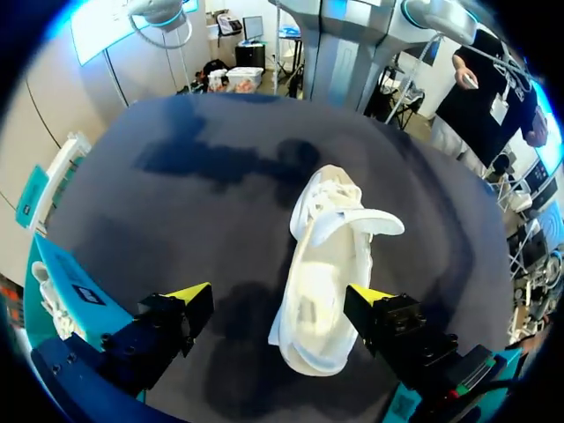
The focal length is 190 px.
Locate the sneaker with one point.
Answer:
(326, 265)

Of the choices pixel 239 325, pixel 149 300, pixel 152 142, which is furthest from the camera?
pixel 152 142

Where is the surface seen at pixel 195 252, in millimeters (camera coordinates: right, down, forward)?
(-132, 57, 266)

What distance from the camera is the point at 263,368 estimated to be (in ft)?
0.627

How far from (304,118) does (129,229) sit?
475mm

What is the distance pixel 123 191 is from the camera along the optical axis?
0.315 m

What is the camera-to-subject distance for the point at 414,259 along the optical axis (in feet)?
0.876

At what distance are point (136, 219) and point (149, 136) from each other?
27.6 centimetres

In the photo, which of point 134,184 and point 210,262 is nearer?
point 210,262

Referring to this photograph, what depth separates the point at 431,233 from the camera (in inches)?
11.47

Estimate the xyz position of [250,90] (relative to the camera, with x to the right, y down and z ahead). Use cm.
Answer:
(-34.2, -145.4, 178.8)

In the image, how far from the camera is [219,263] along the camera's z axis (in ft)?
0.853

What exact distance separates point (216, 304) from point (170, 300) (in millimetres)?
193

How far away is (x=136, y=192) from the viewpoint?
31.4 cm

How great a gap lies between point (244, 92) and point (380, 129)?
75.20 inches

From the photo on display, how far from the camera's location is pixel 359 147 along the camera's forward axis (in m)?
0.386

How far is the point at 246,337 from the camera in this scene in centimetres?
21.2

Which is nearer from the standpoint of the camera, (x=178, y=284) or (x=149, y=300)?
(x=149, y=300)
